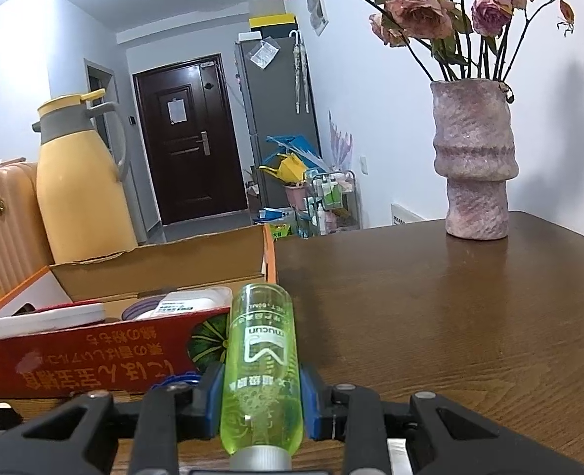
[INFO] the green bottle camera range: 11.8 centimetres
[INFO] camera-to-pixel (510, 198) distance: 70.3 centimetres
